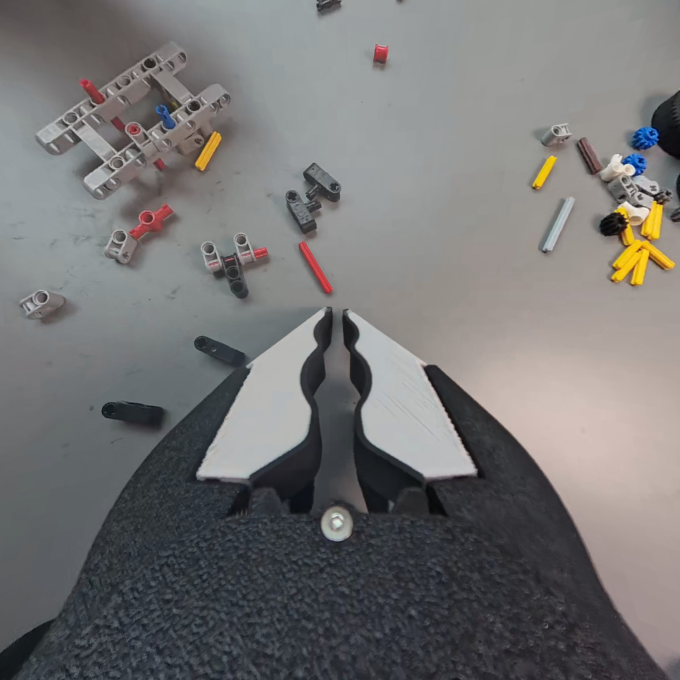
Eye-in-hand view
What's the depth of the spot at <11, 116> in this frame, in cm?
15.2 cm

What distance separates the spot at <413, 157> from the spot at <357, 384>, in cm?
14.8 cm

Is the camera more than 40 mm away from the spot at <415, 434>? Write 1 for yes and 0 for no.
1

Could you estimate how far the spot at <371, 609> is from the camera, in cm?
4.2 cm

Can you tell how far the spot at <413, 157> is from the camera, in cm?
17.2 cm

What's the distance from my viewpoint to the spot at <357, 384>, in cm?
10.7 cm

